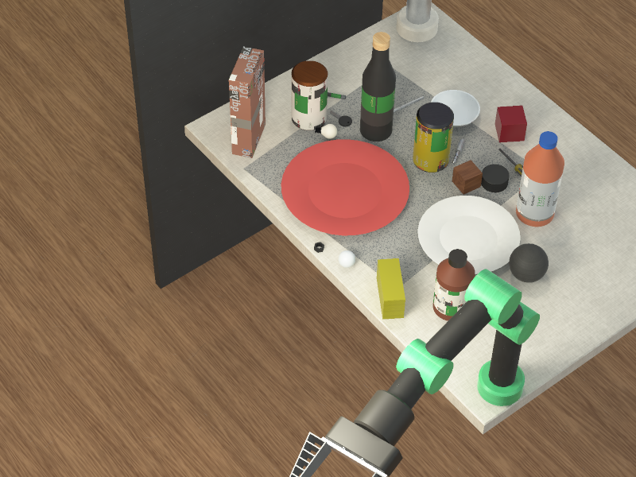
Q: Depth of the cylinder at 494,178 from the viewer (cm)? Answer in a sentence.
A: It's roughly 274 cm from the lens.
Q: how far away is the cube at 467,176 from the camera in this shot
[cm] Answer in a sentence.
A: It's about 272 cm away.
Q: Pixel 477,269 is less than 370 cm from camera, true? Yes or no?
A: Yes.
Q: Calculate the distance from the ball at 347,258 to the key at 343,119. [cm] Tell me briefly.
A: About 35 cm, straight-line.
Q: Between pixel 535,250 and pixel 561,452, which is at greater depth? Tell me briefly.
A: Pixel 561,452, by depth.
